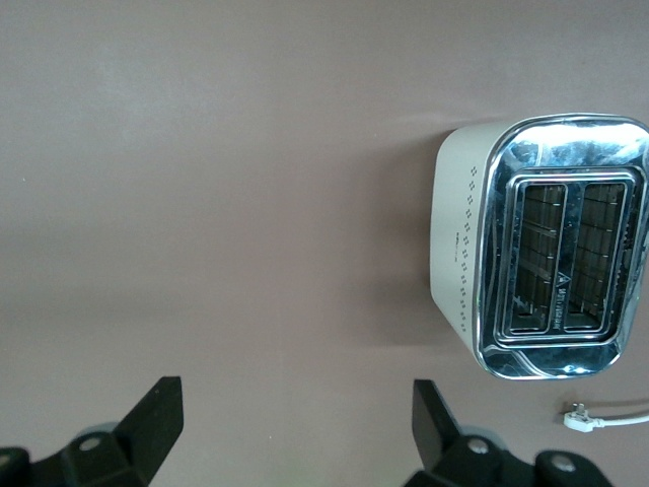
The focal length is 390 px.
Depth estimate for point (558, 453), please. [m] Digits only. 0.097
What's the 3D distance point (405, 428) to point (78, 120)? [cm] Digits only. 62.1
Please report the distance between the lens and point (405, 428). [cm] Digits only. 59.9
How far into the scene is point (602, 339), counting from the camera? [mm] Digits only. 369
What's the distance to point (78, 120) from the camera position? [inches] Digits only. 18.9
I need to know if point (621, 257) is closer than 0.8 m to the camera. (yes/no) Yes.
